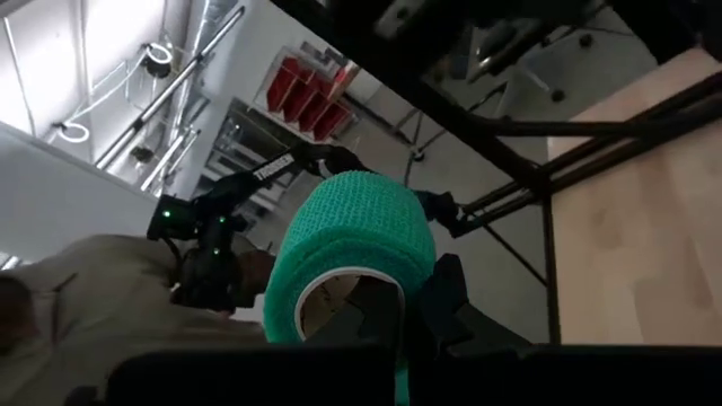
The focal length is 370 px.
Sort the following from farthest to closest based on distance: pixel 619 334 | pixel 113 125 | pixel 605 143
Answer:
1. pixel 113 125
2. pixel 605 143
3. pixel 619 334

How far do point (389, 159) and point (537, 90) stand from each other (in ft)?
5.881

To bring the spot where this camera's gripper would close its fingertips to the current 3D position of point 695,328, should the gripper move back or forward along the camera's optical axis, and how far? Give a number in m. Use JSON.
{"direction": "forward", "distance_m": 0.340}

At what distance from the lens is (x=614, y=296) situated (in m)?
0.550

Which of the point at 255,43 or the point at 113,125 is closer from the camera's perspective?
the point at 113,125

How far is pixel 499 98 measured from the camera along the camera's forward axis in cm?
262.3

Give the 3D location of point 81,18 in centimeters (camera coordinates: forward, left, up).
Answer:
(304.1, 238.3, 157.4)

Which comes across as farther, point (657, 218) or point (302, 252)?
point (657, 218)

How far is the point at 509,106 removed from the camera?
7.974ft

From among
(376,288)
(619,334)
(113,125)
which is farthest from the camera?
(113,125)

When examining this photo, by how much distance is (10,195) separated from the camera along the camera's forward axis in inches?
86.71

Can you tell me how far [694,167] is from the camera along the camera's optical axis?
21.35 inches

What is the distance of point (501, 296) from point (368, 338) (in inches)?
74.89

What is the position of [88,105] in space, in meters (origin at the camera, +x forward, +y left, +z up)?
(3.693, 2.824, 1.020)

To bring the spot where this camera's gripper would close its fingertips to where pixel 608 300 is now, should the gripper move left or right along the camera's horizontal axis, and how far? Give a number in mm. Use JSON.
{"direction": "right", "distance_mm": 366}

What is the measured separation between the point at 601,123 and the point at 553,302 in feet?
1.048

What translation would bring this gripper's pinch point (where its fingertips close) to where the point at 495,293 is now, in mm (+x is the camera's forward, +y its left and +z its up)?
(1712, -651, -427)

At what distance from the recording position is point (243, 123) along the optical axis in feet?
17.795

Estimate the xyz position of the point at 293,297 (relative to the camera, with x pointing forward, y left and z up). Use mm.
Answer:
(93, 18, -24)

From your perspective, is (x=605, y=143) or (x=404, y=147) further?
(x=404, y=147)

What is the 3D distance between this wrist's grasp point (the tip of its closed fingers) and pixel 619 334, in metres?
0.568

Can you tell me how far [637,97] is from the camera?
0.680 metres

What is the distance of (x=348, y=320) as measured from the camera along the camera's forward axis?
0.211 ft

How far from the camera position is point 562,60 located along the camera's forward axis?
2183 millimetres

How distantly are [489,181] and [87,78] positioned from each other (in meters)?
3.815

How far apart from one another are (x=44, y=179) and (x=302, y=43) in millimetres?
3535

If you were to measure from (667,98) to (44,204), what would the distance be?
10.005 feet
